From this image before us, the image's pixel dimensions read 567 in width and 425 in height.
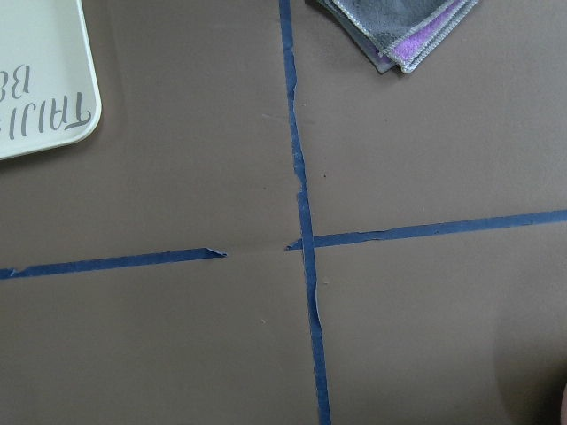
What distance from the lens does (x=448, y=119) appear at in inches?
14.29

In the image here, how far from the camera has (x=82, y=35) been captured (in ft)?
1.23

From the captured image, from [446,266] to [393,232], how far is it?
0.05 metres

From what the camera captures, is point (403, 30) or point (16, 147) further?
point (16, 147)

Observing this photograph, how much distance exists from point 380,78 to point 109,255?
11.48 inches

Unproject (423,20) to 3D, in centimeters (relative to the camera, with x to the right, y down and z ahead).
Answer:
(12.1, -16.6, 35.5)

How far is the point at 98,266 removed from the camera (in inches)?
14.58

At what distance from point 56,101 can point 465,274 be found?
0.40 metres

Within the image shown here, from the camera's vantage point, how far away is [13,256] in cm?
37.3

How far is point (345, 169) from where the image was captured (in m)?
0.36

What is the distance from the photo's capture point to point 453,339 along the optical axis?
13.96 inches

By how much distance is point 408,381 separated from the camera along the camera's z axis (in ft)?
1.16

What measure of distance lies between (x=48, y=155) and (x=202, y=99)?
0.15m

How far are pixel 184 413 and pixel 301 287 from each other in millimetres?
152

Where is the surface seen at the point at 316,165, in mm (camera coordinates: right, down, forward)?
(29, -41, 366)

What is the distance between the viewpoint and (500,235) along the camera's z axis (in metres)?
0.36

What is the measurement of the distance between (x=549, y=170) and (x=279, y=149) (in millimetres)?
238

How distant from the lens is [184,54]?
37.6 cm

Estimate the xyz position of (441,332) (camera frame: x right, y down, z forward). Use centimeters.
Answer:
(13.6, 10.5, 35.5)
